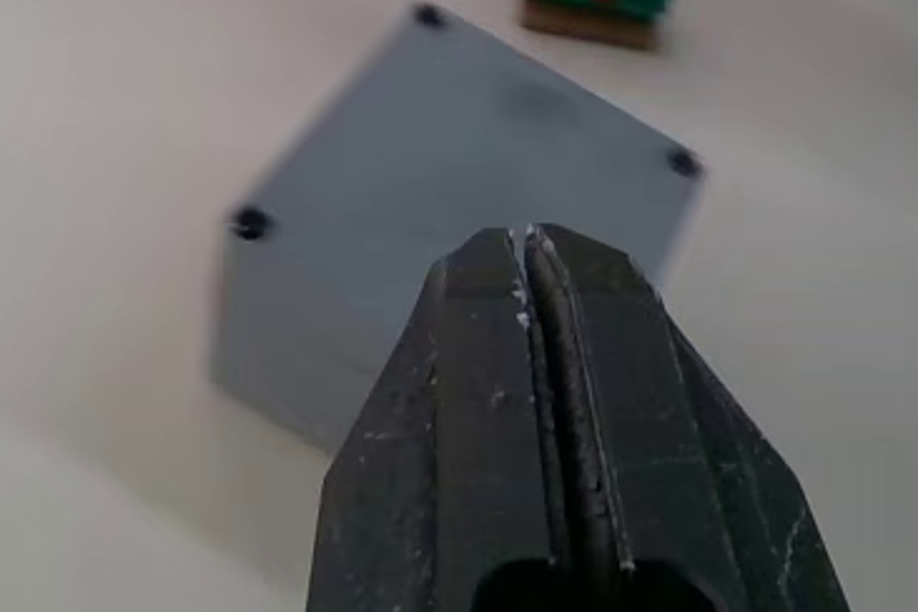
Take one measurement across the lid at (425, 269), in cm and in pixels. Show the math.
Real size: about 9.2 cm
Edge pixels: (284, 428), (586, 89)
Apparent size = sqrt((586 - 284)^2 + (428 - 89)^2) = 454 px
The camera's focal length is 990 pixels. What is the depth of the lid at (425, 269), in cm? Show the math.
Distance = focal length * real size / apparent size = 990 * 9.2 / 454 = 20.1 cm
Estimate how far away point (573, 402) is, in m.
0.068
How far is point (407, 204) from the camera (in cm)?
17.7
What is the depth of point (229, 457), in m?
0.196
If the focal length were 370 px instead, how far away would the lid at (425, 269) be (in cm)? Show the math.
Distance = focal length * real size / apparent size = 370 * 9.2 / 454 = 7.5 cm
